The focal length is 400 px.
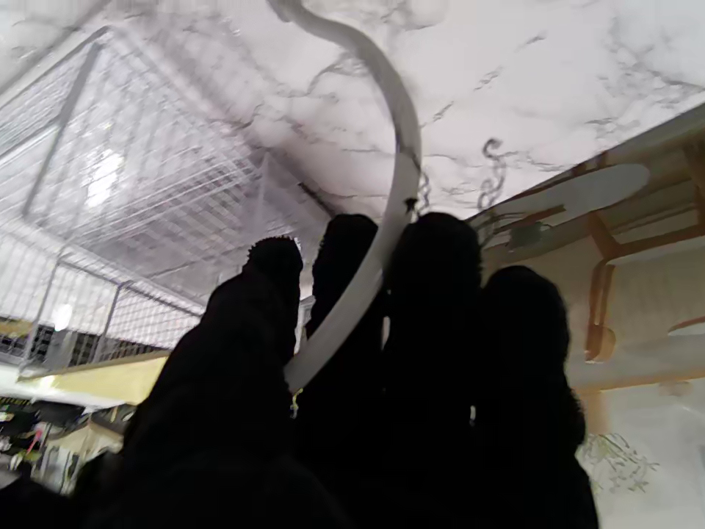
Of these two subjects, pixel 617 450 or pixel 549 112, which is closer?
pixel 549 112

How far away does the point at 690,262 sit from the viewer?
1.661 feet

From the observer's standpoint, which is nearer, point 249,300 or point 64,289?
point 249,300

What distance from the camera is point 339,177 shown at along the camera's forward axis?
1.310 feet

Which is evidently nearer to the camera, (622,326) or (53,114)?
(53,114)

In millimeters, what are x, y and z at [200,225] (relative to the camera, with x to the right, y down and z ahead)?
(-180, -46, 467)

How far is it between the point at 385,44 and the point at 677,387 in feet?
1.506

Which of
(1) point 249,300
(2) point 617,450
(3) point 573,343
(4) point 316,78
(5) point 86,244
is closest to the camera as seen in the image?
(1) point 249,300

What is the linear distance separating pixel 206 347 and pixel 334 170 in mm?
333

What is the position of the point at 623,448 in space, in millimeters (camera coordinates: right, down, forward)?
(296, 202, 449)

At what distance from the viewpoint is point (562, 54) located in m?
0.288

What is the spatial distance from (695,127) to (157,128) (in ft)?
2.520

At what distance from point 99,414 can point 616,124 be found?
8.577 feet

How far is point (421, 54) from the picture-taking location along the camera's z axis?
285 mm

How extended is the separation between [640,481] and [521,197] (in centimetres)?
52.3

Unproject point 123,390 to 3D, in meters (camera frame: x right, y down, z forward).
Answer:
(-0.271, 0.149, 0.452)

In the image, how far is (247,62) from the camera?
0.942 feet

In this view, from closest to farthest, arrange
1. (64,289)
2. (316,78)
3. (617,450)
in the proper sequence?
1. (316,78)
2. (617,450)
3. (64,289)

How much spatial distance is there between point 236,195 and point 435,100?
21.7 cm

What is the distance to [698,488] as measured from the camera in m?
0.387

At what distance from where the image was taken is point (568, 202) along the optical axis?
0.725 meters

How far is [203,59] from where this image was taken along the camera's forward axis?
28.5 cm

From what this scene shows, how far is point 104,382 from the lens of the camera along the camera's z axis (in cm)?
41.0
